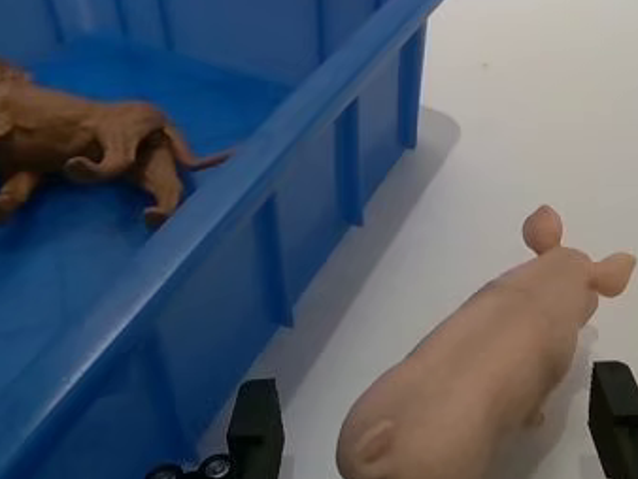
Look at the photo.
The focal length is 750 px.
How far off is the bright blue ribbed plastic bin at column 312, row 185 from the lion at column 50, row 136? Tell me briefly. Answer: Around 9.3 cm, point to point.
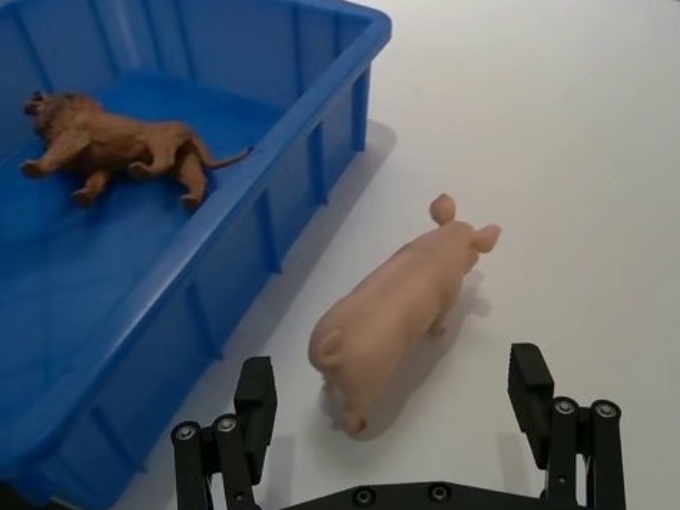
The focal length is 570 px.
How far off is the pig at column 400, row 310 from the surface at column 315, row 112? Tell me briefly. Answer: Around 8.9 cm, point to point.
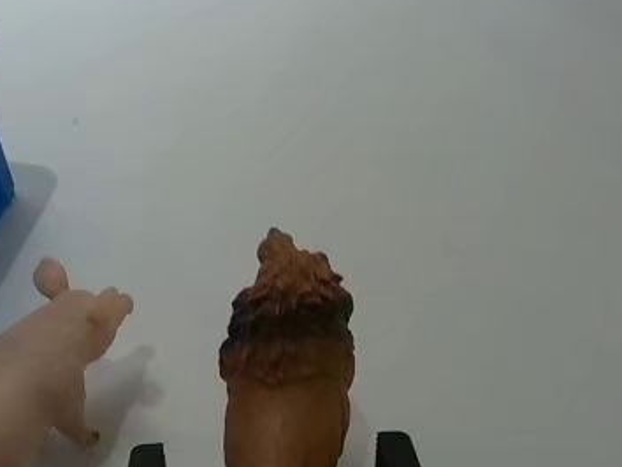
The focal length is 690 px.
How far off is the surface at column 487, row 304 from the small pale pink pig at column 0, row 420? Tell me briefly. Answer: Around 17.2 cm, point to point.
